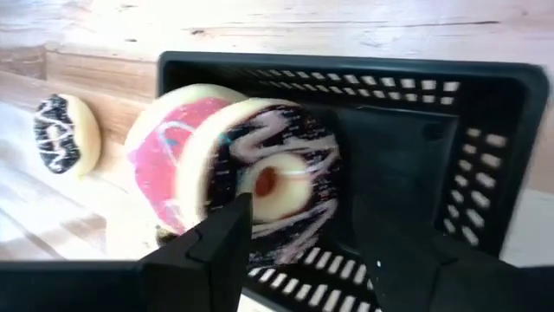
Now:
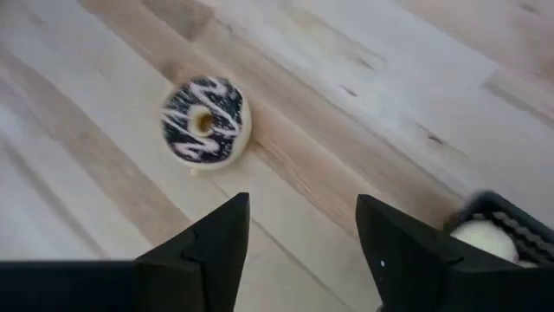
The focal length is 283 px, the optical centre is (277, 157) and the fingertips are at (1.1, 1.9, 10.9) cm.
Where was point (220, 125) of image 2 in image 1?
[60, 133]
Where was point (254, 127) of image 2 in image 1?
[101, 118]
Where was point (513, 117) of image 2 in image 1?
out of view
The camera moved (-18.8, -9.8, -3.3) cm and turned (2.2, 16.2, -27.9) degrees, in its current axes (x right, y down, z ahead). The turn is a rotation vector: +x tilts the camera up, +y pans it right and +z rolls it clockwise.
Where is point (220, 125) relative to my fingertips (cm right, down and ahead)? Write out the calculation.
In image 1: (60, 133)
Lens distortion: small
Corrected for the turn = (60, 133) rotated by (-2.2, -16.2, 27.9) degrees = (-49, -13)
Shift in x = -49 - 220 = -269 px
Pixels from centre = -49 - 277 = -326 px
Depth = (focal length * move right - pixels from centre * move ahead) / shift = (283 * (-18.8) - (-326) * (-3.3)) / (-269) = (-5320.4 - 1075.8) / (-269) = -6396.2 / (-269) = 23.8 cm
Right of the camera = (x - centre x) * depth / focal length = (220 - 277) * 23.8 / 283 = -4.8 cm
Down from the camera = (y - centre y) * depth / focal length = (125 - 157) * 23.8 / 283 = -2.7 cm
From the fingertips = (right, down, depth) - fingertips = (-4.8, -2.7, 23.8) - (1.1, 1.9, 10.9) = (-5.9, -4.6, 12.9) cm
Between the fingers? no
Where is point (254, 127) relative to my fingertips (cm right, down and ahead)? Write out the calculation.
In image 1: (101, 118)
Lens distortion: small
Corrected for the turn = (101, 118) rotated by (-2.2, -16.2, 27.9) degrees = (20, 3)
Shift in x = 20 - 254 = -234 px
Pixels from centre = 20 - 277 = -257 px
Depth = (focal length * move right - pixels from centre * move ahead) / shift = (283 * (-18.8) - (-257) * (-3.3)) / (-234) = (-5320.4 - 848.1) / (-234) = -6168.5 / (-234) = 26.4 cm
Right of the camera = (x - centre x) * depth / focal length = (254 - 277) * 26.4 / 283 = -2.1 cm
Down from the camera = (y - centre y) * depth / focal length = (127 - 157) * 26.4 / 283 = -2.8 cm
From the fingertips = (right, down, depth) - fingertips = (-2.1, -2.8, 26.4) - (1.1, 1.9, 10.9) = (-3.2, -4.7, 15.5) cm
Between the fingers? no
